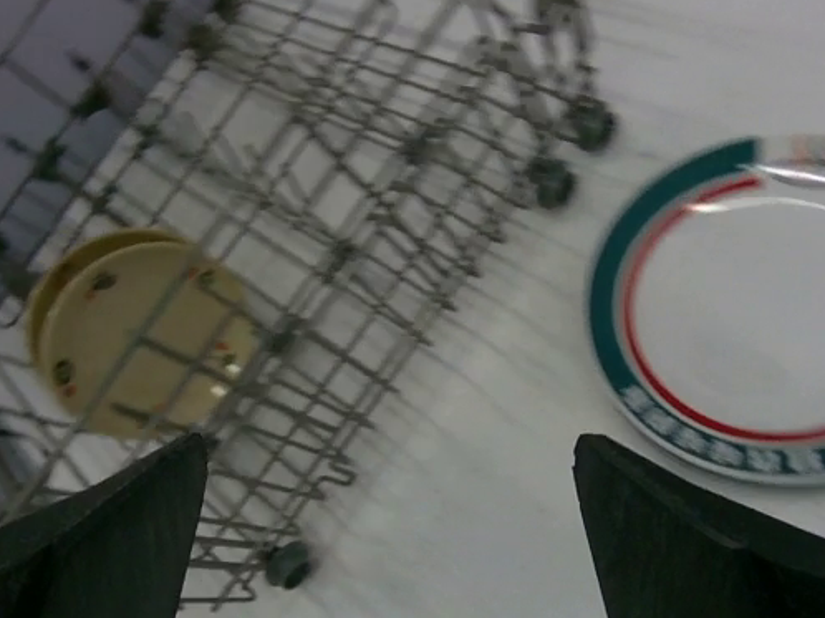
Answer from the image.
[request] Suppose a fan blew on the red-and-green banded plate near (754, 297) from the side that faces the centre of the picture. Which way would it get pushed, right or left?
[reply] right
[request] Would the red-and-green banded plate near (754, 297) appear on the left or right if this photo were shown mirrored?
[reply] left
